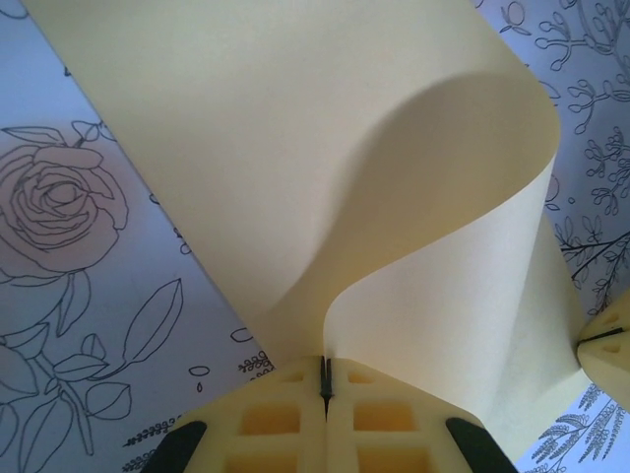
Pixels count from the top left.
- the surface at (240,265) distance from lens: 90 mm
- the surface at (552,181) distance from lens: 126 mm
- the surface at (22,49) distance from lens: 72 mm
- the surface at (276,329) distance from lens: 94 mm
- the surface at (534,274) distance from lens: 125 mm
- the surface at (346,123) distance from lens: 96 mm
